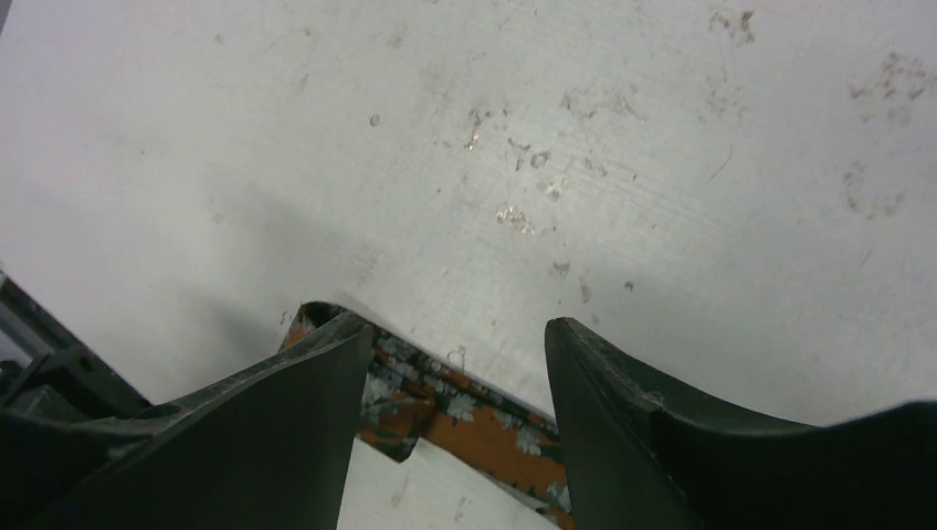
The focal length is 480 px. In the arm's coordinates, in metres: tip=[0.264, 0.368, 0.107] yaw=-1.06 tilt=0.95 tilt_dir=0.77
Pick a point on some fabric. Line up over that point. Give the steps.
Fabric: at (424, 400)
Where the gripper would land: (525, 307)
Offset right in the picture ≈ -0.046 m
Offset up in the picture ≈ -0.045 m
Picture right, in the arm's axes = (cos(yaw), sin(yaw)) = (cos(-1.06), sin(-1.06)) = (0.489, -0.872)
Picture up, in the arm's axes = (-sin(yaw), cos(yaw)) = (0.872, 0.489)
Move = offset right * picture right + offset up * picture up = -0.046 * (0.489, -0.872) + (-0.045) * (0.872, 0.489) = (-0.062, 0.018) m
Target = tip + move = (0.264, 0.368) + (-0.062, 0.018) = (0.202, 0.386) m
Length of the move = sqrt((-0.062)^2 + 0.018^2) = 0.065 m
Lined up before the move (within 0.02 m)? 0.065 >= 0.02, so no
